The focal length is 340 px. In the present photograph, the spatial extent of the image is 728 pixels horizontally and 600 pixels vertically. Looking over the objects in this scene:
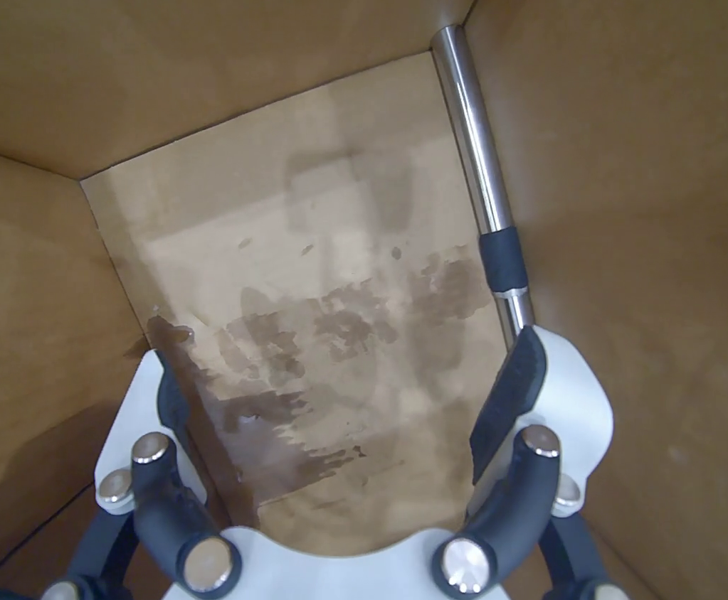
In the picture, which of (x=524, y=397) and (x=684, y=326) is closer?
(x=524, y=397)

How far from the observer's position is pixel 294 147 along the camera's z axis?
191 mm

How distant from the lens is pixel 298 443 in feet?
0.69

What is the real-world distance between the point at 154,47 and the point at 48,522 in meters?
0.18

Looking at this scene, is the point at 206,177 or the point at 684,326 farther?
the point at 206,177

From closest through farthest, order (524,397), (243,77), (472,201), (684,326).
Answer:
(524,397), (684,326), (243,77), (472,201)

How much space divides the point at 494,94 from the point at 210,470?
0.27 meters

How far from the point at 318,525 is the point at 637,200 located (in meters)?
0.24

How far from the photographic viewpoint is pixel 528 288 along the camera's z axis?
196 mm

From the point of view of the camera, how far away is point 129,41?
0.11 metres

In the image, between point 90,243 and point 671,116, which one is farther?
point 90,243

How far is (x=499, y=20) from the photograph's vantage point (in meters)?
0.15

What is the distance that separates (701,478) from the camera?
0.11 meters

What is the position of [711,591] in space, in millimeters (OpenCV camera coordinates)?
(135, 112, 116)

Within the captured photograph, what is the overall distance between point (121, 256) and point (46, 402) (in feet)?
0.30

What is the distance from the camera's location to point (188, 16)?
0.365 ft

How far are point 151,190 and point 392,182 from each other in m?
0.14

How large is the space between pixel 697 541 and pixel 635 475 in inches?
1.26

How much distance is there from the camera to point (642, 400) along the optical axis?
13.5 cm

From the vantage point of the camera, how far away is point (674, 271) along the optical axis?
107mm

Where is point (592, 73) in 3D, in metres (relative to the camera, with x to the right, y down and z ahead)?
(0.075, -0.074, 0.113)

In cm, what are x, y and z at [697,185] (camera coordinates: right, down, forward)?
(9.1, -3.1, 9.2)

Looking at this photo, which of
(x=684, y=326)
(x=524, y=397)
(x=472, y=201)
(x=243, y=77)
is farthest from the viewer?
(x=472, y=201)
